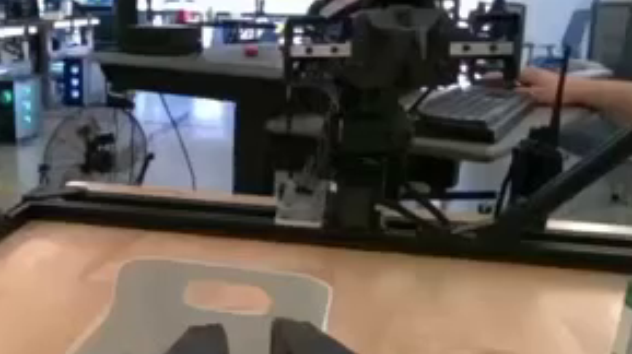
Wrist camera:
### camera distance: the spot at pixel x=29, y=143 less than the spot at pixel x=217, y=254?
no

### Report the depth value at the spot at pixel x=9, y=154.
13.8 ft

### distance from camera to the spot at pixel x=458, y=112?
3.8 ft

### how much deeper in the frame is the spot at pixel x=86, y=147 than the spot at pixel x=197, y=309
9.7 ft

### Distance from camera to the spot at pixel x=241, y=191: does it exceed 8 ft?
no

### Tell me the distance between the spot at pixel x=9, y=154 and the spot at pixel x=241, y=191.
11.1 ft

